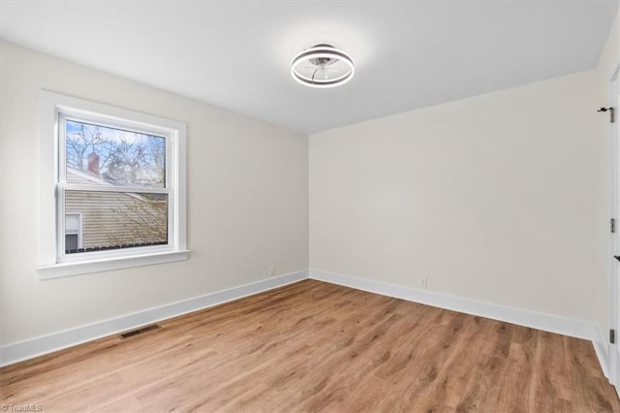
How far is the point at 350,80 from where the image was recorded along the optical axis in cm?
289

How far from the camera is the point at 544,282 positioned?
113 inches

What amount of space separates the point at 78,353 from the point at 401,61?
3804 mm

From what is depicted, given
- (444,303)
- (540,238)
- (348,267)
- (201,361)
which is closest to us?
(201,361)

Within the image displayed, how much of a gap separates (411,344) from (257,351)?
141 cm

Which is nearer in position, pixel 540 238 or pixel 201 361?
pixel 201 361

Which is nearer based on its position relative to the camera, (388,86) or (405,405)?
(405,405)

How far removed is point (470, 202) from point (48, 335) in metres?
4.42

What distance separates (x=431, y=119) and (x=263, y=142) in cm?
237

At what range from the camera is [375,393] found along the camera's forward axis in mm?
1914

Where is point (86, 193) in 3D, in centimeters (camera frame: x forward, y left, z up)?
(273, 218, 13)

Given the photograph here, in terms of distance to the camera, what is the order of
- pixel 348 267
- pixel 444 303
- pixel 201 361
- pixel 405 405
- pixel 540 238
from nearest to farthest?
1. pixel 405 405
2. pixel 201 361
3. pixel 540 238
4. pixel 444 303
5. pixel 348 267

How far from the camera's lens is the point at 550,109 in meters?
2.85

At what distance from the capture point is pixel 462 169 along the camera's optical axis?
3.39 m

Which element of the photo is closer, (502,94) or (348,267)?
(502,94)

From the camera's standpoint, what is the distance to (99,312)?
2.69m

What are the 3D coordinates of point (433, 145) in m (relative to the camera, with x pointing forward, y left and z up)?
(3.62, -1.60, 0.79)

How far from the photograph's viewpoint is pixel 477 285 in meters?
3.29

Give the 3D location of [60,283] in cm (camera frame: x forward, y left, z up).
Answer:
(247, 221, -68)

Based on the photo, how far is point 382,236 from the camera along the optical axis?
13.5 ft

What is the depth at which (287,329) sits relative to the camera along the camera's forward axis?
2902 mm

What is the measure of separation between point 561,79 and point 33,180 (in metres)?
4.99

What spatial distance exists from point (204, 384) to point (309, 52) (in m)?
2.61
